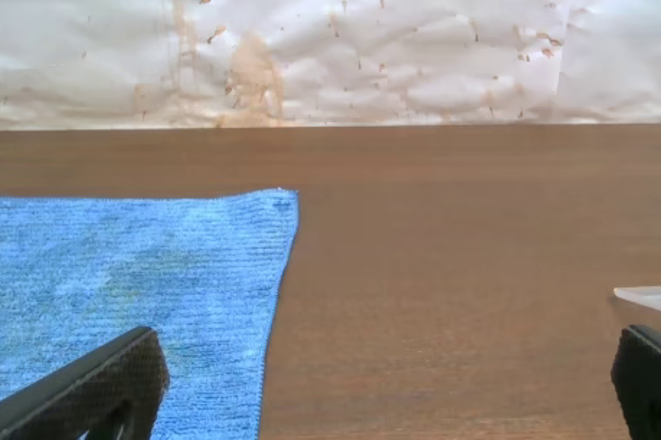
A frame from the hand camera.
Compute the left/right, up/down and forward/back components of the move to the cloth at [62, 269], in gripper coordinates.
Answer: 26.0 cm left; 14.8 cm down; 20.7 cm forward.
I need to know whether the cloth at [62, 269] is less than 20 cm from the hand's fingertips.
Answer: No.
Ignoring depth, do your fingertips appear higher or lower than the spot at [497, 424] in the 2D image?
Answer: Higher.
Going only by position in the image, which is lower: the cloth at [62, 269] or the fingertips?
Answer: The fingertips.
